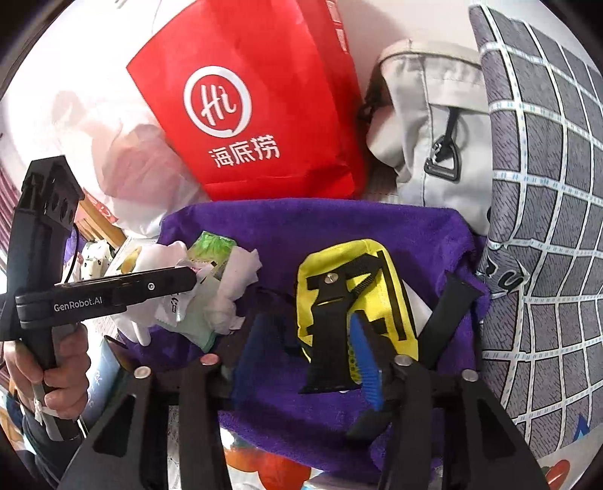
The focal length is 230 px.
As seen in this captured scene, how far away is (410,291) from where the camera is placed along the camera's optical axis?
0.144 meters

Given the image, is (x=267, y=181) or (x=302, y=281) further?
(x=267, y=181)

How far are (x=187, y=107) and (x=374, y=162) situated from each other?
0.749 feet

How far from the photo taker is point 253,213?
0.254 meters

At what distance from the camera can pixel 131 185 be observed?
0.834 ft

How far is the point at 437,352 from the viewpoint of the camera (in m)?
0.119

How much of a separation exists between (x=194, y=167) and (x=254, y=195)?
10.1 centimetres

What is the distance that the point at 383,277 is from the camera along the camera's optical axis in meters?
0.147

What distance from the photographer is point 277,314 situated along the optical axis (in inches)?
7.68

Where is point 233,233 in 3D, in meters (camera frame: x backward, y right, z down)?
(-0.271, -0.088, -0.028)

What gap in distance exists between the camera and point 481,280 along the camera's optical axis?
12.6 centimetres

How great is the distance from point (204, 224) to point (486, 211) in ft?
1.048

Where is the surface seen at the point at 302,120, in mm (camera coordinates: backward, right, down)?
(-180, -4, -119)

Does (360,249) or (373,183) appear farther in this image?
(373,183)

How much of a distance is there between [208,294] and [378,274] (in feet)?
0.485

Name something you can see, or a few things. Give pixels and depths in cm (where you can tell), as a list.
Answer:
- yellow pouch (377, 271): 15.2 cm
- white cloth (234, 290): 19.8 cm
- grey checked pillow (547, 189)

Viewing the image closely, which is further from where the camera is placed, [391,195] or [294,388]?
[391,195]

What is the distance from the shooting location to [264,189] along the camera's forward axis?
0.862ft
